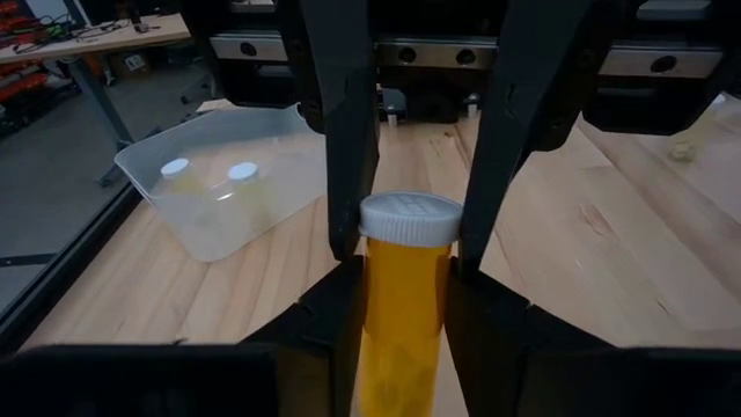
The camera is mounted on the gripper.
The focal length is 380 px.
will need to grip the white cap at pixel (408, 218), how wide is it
0.024 m
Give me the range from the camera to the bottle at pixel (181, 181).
0.346 m
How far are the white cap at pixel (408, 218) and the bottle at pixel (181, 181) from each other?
0.320 m
